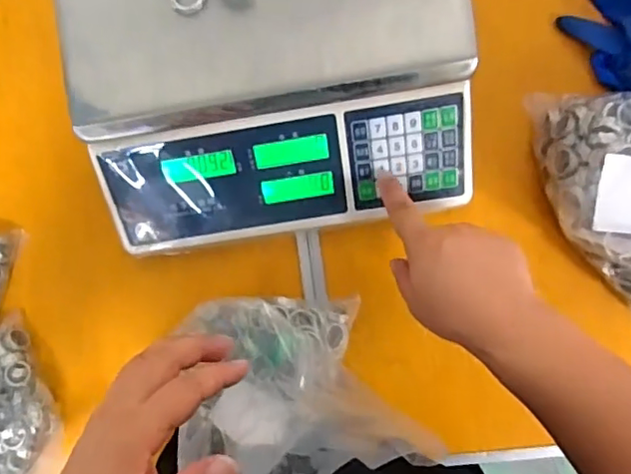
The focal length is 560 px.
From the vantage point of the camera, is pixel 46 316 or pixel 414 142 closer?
pixel 414 142

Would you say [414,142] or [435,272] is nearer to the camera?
[435,272]

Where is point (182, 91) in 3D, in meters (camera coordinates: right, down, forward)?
(-0.094, -0.103, 0.391)

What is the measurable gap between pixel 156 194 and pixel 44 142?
153 millimetres

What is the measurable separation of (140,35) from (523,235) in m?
0.35

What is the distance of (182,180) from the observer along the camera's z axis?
1.433 ft

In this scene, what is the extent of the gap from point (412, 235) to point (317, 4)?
172mm

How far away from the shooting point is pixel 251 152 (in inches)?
16.82

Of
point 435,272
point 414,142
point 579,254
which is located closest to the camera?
point 435,272

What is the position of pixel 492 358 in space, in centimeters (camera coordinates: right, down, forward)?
(10.6, 7.3, 34.7)

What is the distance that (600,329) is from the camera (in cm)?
49.3

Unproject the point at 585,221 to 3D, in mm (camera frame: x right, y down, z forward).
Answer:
(201, -12, 436)

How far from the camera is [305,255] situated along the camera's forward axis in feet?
1.63

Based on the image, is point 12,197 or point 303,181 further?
point 12,197

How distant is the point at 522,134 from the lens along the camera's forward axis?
1.610ft

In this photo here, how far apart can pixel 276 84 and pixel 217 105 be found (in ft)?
0.15

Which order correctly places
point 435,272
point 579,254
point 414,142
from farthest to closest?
point 579,254
point 414,142
point 435,272

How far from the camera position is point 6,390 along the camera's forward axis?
47.6 cm

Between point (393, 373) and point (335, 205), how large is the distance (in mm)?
158

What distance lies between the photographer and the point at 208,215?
45.5cm

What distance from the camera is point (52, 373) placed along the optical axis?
1.662 ft

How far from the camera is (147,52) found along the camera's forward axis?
39.0 cm

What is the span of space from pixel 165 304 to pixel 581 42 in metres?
0.43
